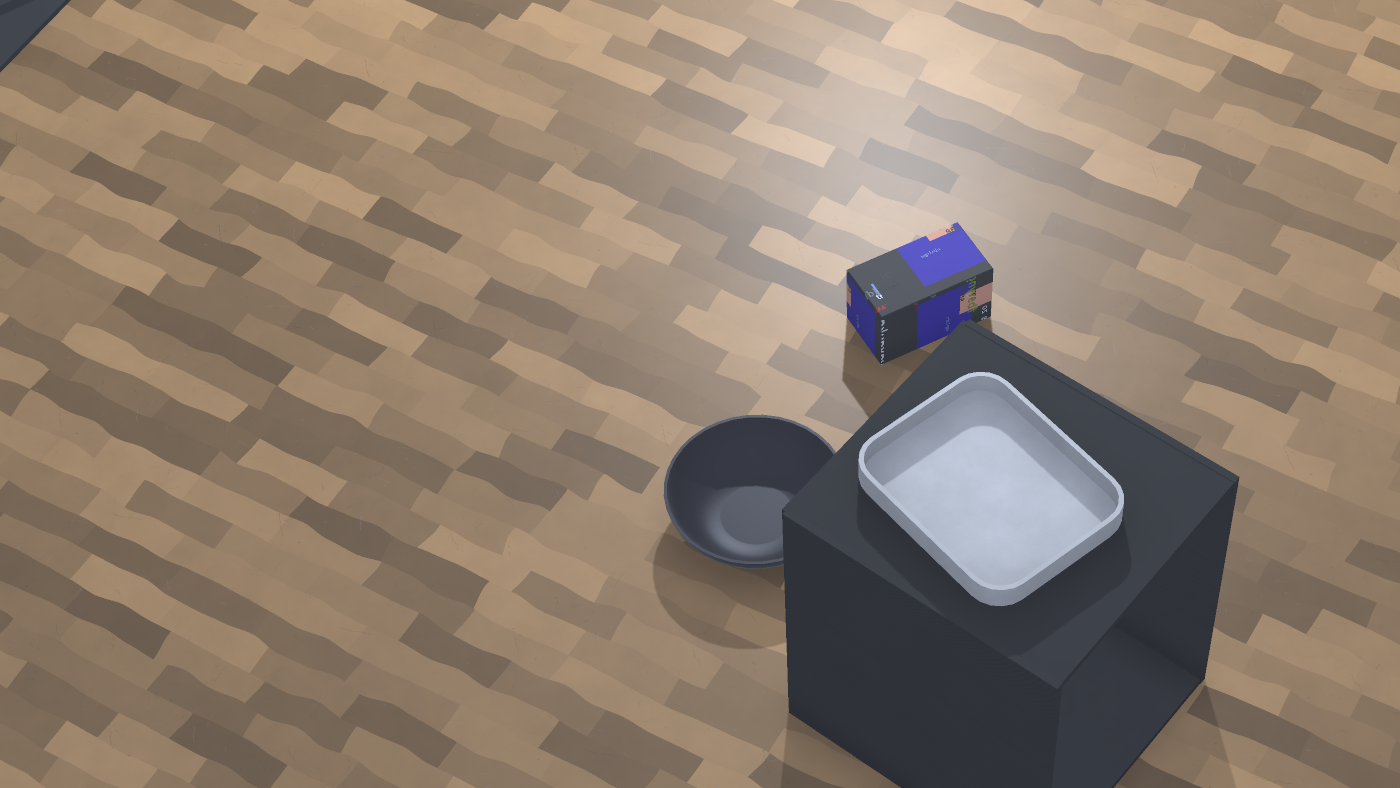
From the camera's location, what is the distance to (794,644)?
2.59 metres

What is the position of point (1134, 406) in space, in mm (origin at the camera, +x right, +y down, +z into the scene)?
(414, 12, 2877)

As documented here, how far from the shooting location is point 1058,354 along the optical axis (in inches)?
114.91

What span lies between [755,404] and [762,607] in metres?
0.23

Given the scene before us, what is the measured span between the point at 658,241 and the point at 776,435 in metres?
0.29

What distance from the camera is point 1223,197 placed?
9.945ft

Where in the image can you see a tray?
(990, 488)

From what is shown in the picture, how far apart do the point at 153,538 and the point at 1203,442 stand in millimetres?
992

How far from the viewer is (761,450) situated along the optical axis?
9.326 ft

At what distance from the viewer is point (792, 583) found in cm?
251.3

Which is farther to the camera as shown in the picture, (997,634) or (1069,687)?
(1069,687)

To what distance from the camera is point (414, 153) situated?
3112 millimetres

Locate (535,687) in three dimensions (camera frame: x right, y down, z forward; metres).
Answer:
(-0.148, 0.264, 2.713)

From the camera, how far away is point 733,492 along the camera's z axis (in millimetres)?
2830

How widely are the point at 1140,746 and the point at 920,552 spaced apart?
0.36 metres

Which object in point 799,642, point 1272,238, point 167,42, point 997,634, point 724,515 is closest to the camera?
point 997,634

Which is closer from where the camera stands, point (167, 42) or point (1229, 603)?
point (1229, 603)

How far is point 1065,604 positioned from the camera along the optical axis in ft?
7.80
